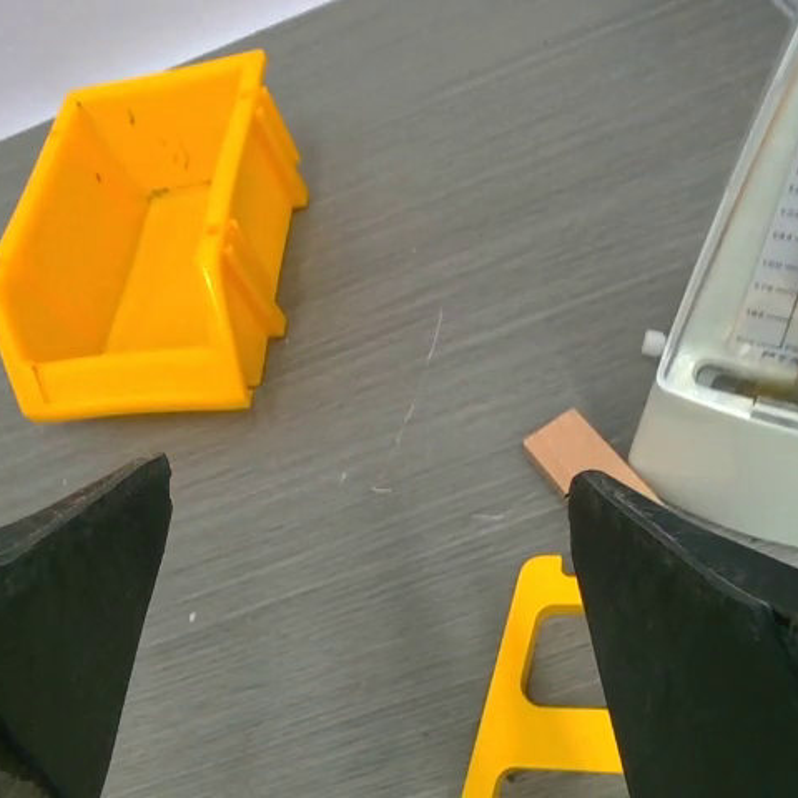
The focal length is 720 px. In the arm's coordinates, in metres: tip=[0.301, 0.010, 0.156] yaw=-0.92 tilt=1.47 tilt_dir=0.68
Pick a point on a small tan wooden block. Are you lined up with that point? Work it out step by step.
Small tan wooden block: at (569, 449)
Spot straight below the gripper: (487, 651)
Offset right in the image ~ 0.040 m
Offset up in the image ~ 0.071 m
Image right, in the arm's axes = (cos(yaw), sin(yaw)) = (cos(-0.92), sin(-0.92)) = (0.606, -0.796)
Image up, in the arm's axes = (-sin(yaw), cos(yaw)) = (0.796, 0.606)
Move = offset right * image right + offset up * image up = 0.040 * (0.606, -0.796) + 0.071 * (0.796, 0.606) = (0.081, 0.011) m
Goal = tip + move = (0.301, 0.010) + (0.081, 0.011) = (0.382, 0.021) m
Distance to move = sqrt(0.081**2 + 0.011**2) = 0.082 m
Lined up (within 0.02 m)? 0.082 >= 0.02, so no
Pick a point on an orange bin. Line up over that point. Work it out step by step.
Orange bin: at (128, 290)
Spot straight below the gripper: (487, 651)
Offset right in the image ~ -0.187 m
Offset up in the image ~ 0.210 m
Image right, in the arm's axes = (cos(yaw), sin(yaw)) = (cos(-0.92), sin(-0.92)) = (0.606, -0.796)
Image up, in the arm's axes = (-sin(yaw), cos(yaw)) = (0.796, 0.606)
Move = offset right * image right + offset up * image up = -0.187 * (0.606, -0.796) + 0.210 * (0.796, 0.606) = (0.054, 0.276) m
Goal = tip + move = (0.301, 0.010) + (0.054, 0.276) = (0.355, 0.286) m
Distance to move = sqrt(0.054**2 + 0.276**2) = 0.281 m
Lined up already (within 0.02 m)? 0.281 >= 0.02, so no
